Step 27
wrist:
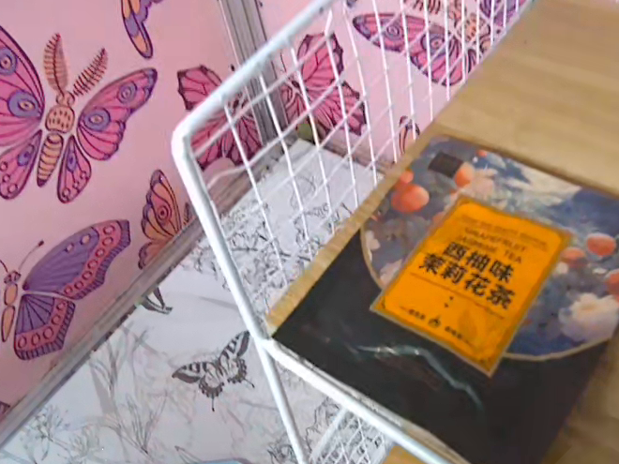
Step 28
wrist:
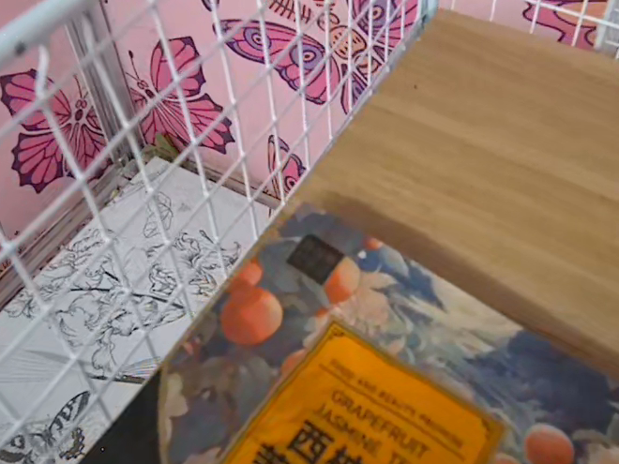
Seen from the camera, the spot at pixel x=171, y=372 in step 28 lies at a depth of 4.8 inches.
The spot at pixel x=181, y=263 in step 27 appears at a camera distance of 30.7 inches.
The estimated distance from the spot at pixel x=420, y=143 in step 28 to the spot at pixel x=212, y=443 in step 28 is 3.4 inches.
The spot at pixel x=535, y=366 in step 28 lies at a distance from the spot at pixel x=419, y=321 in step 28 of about 0.9 inches.
